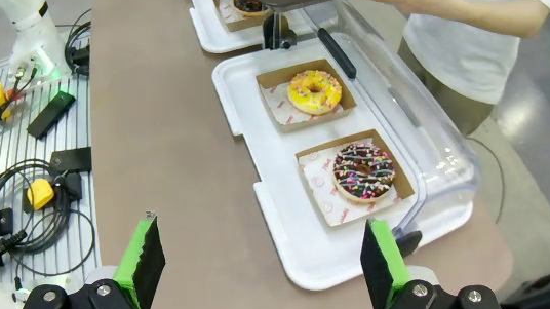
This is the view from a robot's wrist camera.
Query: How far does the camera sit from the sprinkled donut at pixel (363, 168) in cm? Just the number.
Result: 52.6
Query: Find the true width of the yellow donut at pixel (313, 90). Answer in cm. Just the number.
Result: 9.2
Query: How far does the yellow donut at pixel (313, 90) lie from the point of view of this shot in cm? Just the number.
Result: 65.3
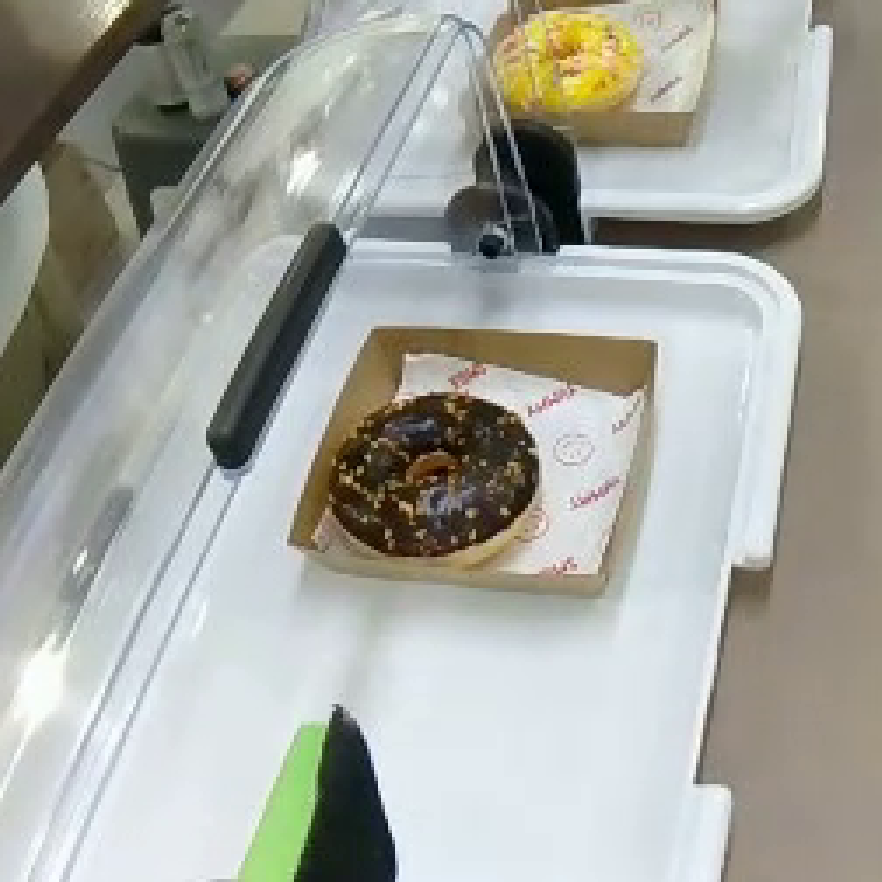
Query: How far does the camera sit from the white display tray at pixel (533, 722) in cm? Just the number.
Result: 48.0
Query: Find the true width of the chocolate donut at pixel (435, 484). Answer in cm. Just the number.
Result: 9.2
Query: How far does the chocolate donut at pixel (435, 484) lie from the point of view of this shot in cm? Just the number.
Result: 54.5
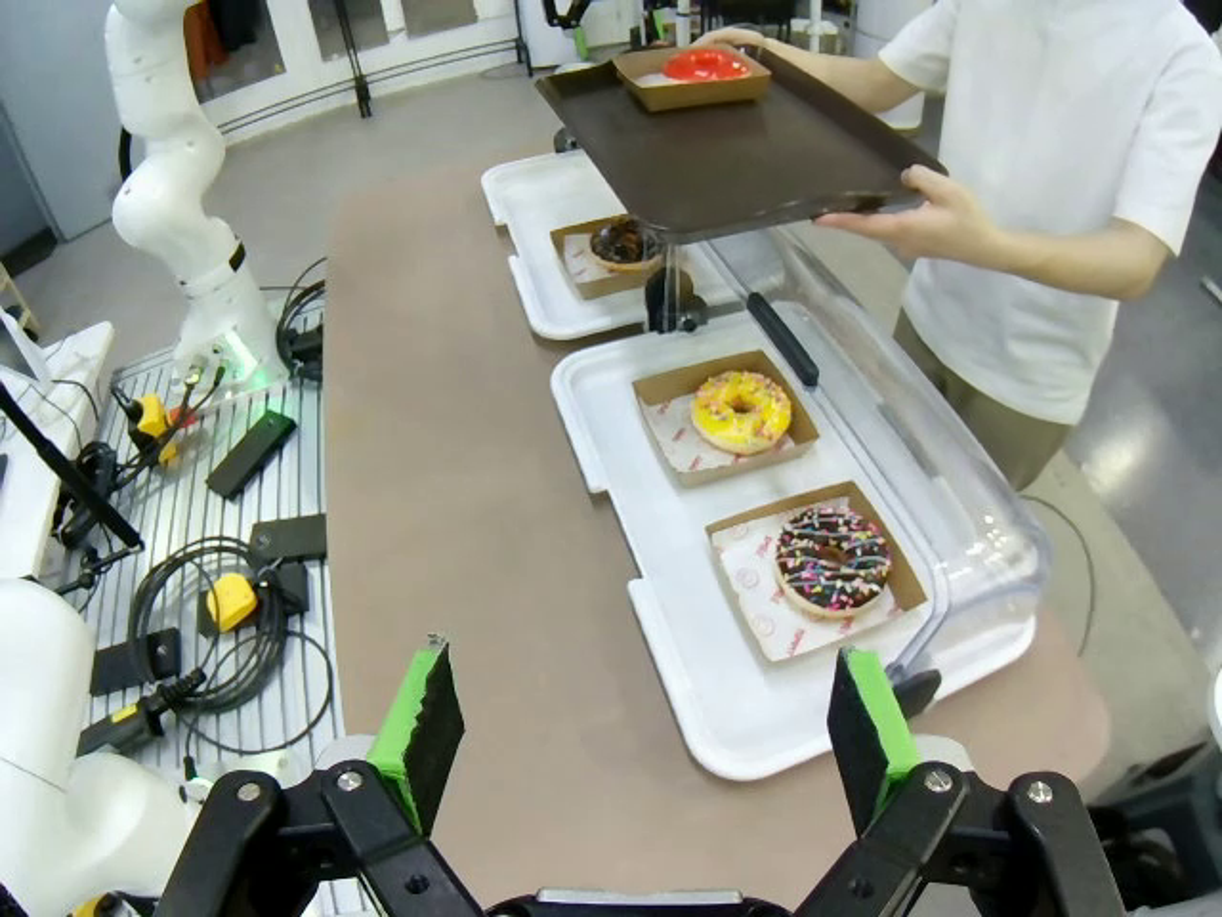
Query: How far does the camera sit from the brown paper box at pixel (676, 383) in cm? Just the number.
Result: 68.5
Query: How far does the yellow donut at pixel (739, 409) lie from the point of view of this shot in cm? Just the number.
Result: 65.4
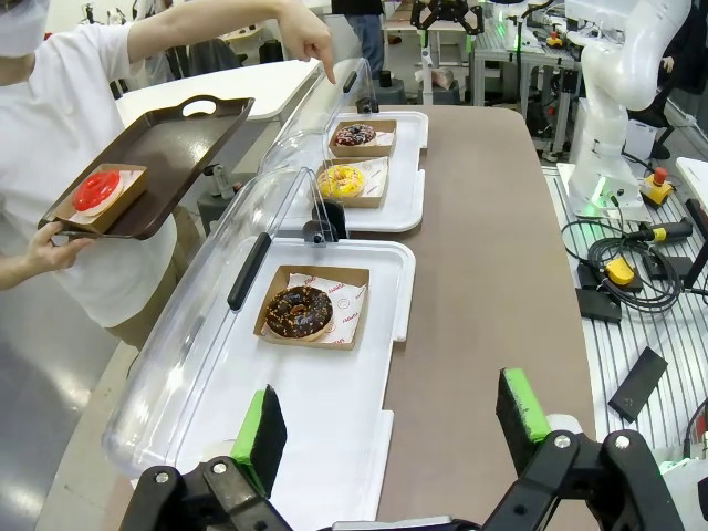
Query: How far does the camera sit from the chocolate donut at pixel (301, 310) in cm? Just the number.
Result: 55.0
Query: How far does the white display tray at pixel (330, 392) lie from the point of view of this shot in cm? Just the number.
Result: 47.9
